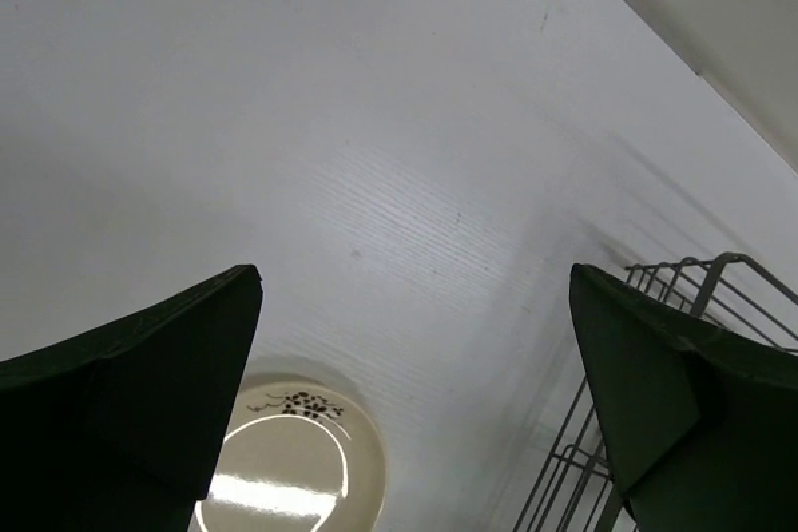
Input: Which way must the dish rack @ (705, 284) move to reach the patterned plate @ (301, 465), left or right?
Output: left
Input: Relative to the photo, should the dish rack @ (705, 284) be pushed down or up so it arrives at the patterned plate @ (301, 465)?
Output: down
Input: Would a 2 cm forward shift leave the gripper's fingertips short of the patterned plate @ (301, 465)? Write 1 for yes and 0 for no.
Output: 0
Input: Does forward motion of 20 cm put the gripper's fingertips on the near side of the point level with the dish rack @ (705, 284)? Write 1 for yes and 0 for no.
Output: 0
